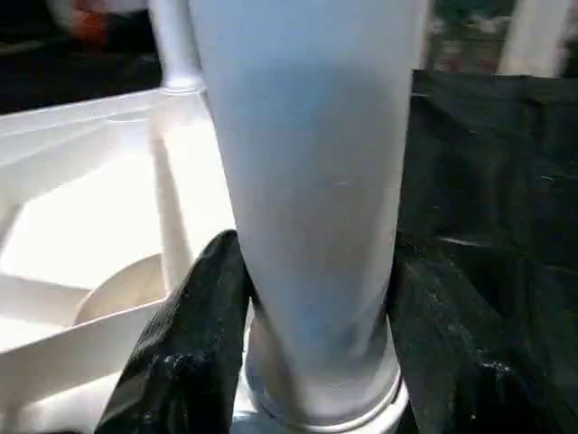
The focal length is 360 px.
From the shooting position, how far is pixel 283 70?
0.162 ft

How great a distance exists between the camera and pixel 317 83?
0.050 metres

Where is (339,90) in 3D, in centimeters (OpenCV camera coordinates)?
(0.7, -1.8, 5.1)

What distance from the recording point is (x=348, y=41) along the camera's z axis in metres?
0.048

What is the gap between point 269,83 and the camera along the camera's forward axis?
51 millimetres

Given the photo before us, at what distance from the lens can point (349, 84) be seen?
0.050 meters

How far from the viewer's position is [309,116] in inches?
2.04

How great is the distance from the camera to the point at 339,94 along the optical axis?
5.1 centimetres

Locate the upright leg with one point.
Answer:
(311,182)

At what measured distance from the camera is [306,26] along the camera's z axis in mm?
46
